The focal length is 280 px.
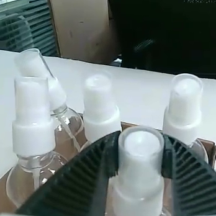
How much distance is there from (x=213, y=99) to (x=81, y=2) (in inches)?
43.09

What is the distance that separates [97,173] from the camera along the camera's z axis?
107mm

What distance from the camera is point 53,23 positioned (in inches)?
49.06

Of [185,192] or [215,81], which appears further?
[215,81]

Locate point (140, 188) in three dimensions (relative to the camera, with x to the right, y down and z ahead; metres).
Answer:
(0.015, 0.036, 0.126)

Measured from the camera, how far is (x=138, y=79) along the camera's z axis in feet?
1.54

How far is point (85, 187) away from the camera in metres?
0.10

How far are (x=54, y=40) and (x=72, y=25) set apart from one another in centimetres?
11.9

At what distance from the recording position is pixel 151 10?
0.60 meters

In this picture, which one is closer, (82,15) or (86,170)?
(86,170)

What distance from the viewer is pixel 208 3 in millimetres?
531

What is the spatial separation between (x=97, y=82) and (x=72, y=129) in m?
0.04

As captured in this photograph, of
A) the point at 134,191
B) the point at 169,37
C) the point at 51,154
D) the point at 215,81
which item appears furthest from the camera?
the point at 169,37

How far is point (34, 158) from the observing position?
172 millimetres

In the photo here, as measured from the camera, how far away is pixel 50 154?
0.18 m

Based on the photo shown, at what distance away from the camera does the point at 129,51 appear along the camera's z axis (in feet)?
2.41

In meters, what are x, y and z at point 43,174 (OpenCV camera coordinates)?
(-0.039, 0.040, 0.180)

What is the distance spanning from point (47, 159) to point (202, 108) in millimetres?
271

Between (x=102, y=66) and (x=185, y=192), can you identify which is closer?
(x=185, y=192)

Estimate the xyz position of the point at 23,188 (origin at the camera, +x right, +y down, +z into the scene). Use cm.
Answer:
(-5.1, 4.9, 18.4)

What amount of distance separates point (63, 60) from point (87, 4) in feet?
3.08

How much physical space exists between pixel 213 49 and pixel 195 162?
565mm

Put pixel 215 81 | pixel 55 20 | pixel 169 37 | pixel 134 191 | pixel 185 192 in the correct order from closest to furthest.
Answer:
pixel 185 192
pixel 134 191
pixel 215 81
pixel 169 37
pixel 55 20
